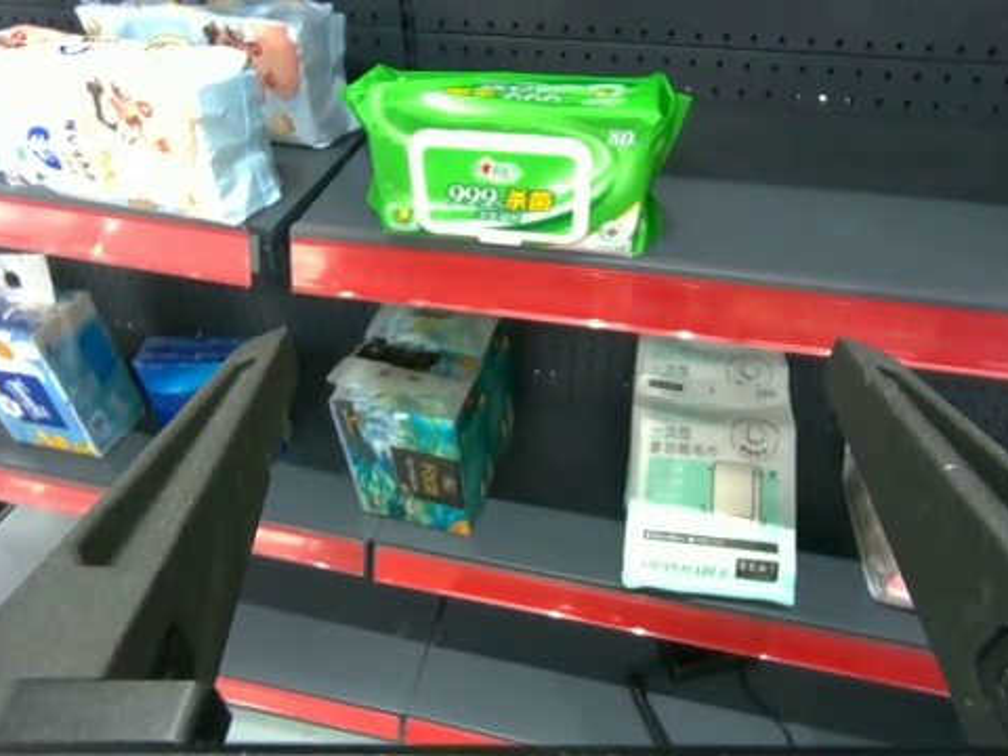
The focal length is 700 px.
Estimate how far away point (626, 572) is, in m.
0.685
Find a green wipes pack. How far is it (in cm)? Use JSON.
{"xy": [513, 156], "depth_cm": 41.6}
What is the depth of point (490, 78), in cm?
43.8
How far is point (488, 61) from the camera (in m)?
0.655
